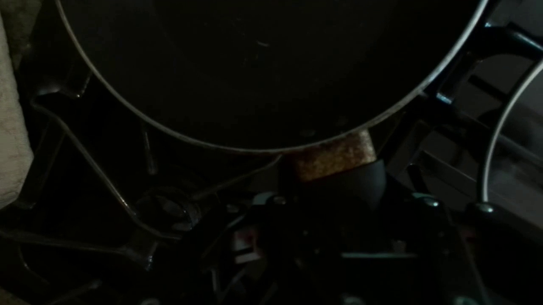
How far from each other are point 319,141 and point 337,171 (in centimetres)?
1.8

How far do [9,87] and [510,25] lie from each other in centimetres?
37.2

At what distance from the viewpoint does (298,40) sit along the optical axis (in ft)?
0.53

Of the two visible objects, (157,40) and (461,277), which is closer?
(461,277)

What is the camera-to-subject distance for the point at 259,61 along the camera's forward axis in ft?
0.53

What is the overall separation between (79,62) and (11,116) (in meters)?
0.09

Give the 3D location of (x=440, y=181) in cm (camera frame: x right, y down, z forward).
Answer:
(11.8, 2.0, 22.1)

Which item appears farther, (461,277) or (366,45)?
(366,45)

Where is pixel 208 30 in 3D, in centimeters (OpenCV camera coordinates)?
(-3.4, -6.4, 16.2)

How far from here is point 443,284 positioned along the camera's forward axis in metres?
0.07

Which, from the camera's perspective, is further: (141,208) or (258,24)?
(141,208)

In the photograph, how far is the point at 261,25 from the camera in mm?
163

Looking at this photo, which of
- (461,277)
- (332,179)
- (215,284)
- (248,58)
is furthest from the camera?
(248,58)

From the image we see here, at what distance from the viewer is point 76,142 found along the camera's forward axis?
20.5 cm

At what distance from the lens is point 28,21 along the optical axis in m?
0.26

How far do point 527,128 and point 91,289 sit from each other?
0.31 m

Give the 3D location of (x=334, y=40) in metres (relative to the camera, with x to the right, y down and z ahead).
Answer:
(0.031, -0.057, 0.157)

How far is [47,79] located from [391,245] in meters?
0.28

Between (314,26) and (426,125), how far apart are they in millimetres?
108

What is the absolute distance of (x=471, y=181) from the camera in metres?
0.21

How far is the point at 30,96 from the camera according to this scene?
0.852 feet

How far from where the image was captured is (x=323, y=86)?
6.07 inches

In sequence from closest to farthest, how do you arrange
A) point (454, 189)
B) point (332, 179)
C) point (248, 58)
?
point (332, 179)
point (248, 58)
point (454, 189)
